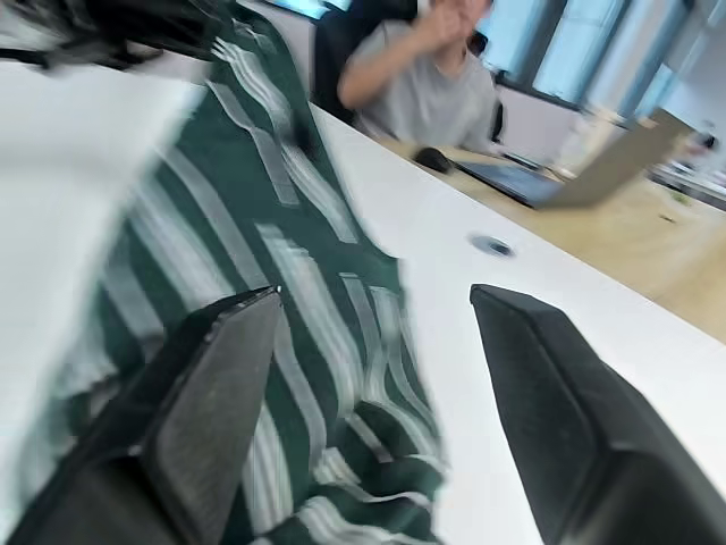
camera range to pixel column 219, row 512: 67 mm
which farther pixel column 186, row 346 or pixel column 394, row 442: Pixel column 394, row 442
distance from camera to pixel column 51, row 468: 105 mm
depth of pixel column 204, row 328: 67 mm
closer one (pixel column 55, row 525, pixel column 508, row 410): Pixel column 55, row 525
pixel column 186, row 346 to pixel column 508, row 410 straight line: 68 mm
